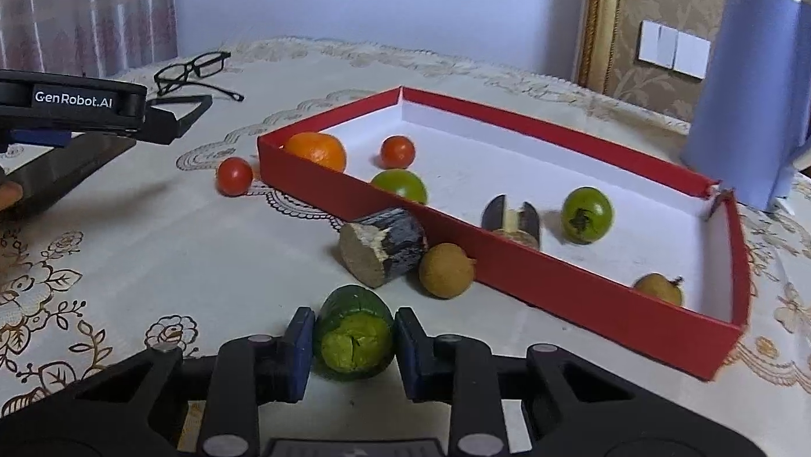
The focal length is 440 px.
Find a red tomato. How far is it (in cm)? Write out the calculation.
Position in the image: (234, 174)
Endpoints: (234, 157), (234, 196)
Span in the image = 196 - 157 = 39 px
Actual span ~ 2.7 cm
Depth = focal length * actual span / span in the image = 440 * 2.7 / 39 = 30.5 cm
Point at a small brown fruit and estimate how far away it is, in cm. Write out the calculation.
Position in the image: (447, 271)
Endpoints: (427, 252), (464, 290)
Span in the image = sqrt((464 - 427)**2 + (290 - 252)**2) = 53 px
Actual span ~ 2.6 cm
Depth = focal length * actual span / span in the image = 440 * 2.6 / 53 = 21.6 cm
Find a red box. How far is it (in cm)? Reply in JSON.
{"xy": [692, 342], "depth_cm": 14.8}
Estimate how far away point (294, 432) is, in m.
0.145
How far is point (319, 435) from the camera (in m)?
0.145
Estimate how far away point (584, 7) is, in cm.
77.1
